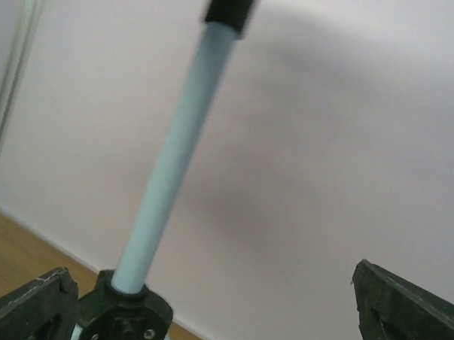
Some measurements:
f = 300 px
Estimate the straight-line distance from the gripper tips to the black shaft @ (232,13). Answer in a sentence.
The gap between the jaw tips and the black shaft @ (232,13) is about 16.6 centimeters.
How far is the stand @ (123,317) beyond where the jaws currently end, along the gripper axis? Answer in a sentence.
The gripper's remaining advance to be level with the stand @ (123,317) is 4.4 centimeters.
How much up or down, in tool terms, separates the jaws' aim from the stand @ (123,317)? Answer in a sentence.
The up/down offset of the stand @ (123,317) from the tool axis, in the gripper frame, is 7.2 centimeters down.
